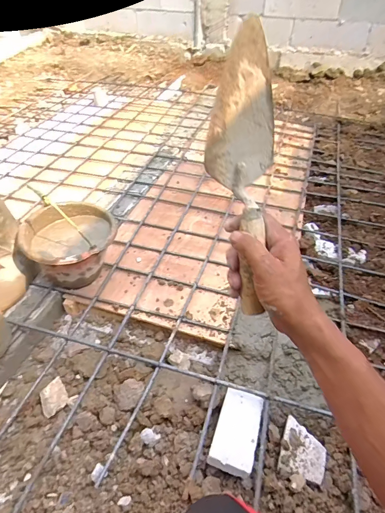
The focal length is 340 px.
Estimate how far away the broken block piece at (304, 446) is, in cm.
79.5
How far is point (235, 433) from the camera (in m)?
0.794
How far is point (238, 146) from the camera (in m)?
0.347
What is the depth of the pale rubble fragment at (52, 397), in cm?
89.1
